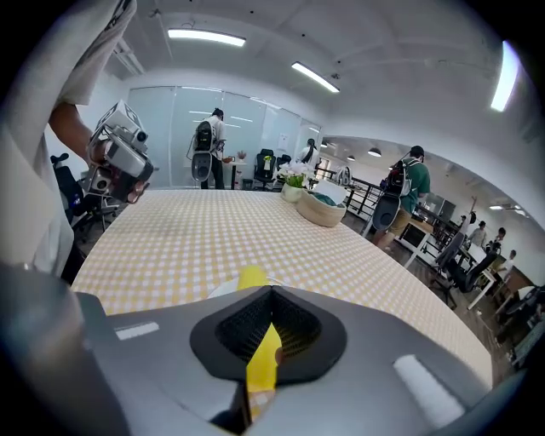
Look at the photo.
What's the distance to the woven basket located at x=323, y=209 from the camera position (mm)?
417 mm.
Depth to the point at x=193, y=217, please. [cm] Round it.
34 cm.
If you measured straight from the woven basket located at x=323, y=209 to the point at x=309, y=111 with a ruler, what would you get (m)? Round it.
4.30 m.
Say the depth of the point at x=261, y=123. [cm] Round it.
279 cm.
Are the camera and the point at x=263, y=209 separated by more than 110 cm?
No.
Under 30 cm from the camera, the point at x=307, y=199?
No.
